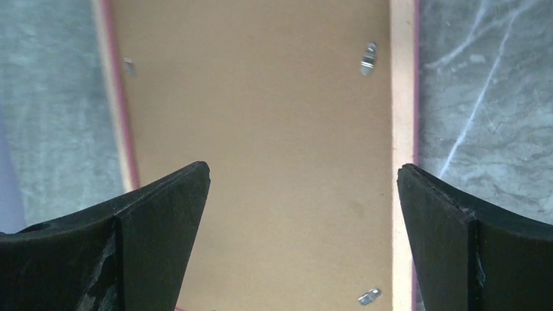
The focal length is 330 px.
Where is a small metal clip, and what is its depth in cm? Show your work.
Position in the image: (369, 60)
Opposite edges: (364, 74), (373, 42)
Apparent size = √((373 - 364)² + (74 - 42)²) = 33 px
Real size ≈ 2.4 cm
Depth = focal length · real size / apparent size = 330 · 2.4 / 33 = 24.0 cm
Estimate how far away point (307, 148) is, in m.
0.287
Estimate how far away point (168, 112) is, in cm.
35.7
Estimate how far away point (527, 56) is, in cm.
20.3
